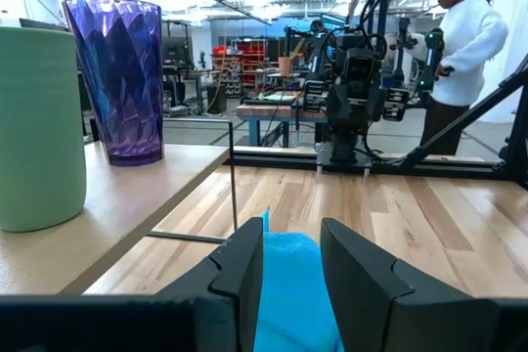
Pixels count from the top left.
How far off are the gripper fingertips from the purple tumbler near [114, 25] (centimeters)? 28.3 cm
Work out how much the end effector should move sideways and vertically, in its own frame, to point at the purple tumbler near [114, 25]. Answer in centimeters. 15.2 cm to the left / 8.9 cm up
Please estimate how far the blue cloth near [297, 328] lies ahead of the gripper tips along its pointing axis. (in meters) 0.129 m
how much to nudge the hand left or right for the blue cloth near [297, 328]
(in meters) 0.017 m to the right
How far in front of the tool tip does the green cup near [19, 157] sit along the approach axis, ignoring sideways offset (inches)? 3.2 in
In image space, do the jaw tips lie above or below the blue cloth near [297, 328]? Above
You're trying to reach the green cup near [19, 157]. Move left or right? Left
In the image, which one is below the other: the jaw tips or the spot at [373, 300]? The spot at [373, 300]
